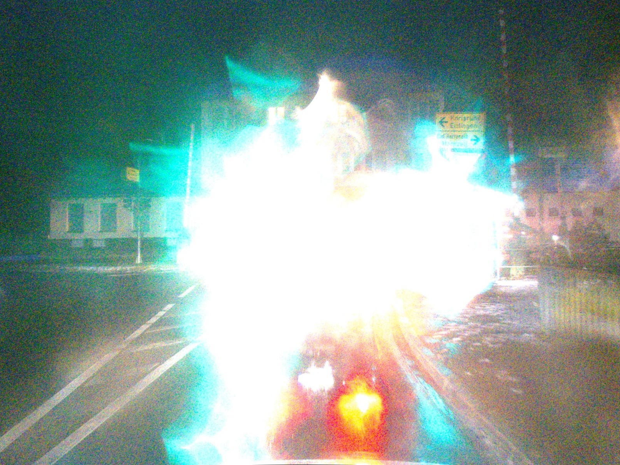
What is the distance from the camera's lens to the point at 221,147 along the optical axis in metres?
42.3

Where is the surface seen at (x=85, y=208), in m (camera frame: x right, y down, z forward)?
(-15.22, -1.56, 42.11)

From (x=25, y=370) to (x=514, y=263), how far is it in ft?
50.2

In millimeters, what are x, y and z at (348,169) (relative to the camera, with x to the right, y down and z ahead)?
(2562, -3986, 41305)

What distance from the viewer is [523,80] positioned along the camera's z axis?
1859 centimetres

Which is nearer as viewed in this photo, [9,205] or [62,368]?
[62,368]

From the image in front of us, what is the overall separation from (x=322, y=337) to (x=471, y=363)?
9.36 ft

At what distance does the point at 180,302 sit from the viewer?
13.0 meters

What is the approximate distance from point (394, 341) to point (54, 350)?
4.51m

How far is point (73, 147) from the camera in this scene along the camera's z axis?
194 ft

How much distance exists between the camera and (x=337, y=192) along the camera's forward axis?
41249 mm

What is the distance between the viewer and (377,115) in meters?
40.9

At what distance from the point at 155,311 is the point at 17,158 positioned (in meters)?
51.8

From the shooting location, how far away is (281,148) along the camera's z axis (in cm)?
4175

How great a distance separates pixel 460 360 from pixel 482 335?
5.81 feet

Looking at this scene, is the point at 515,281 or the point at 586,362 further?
the point at 515,281

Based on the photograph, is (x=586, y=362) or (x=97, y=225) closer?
(x=586, y=362)

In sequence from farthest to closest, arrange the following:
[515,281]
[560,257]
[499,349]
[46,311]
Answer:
[515,281], [46,311], [560,257], [499,349]

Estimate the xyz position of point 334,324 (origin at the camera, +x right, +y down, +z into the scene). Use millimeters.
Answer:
(355, 1267, 9068)

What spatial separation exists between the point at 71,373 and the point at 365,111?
119 ft

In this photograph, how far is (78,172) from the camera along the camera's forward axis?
57.8m

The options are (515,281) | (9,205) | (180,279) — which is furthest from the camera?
(9,205)

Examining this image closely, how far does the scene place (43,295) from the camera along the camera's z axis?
15131mm
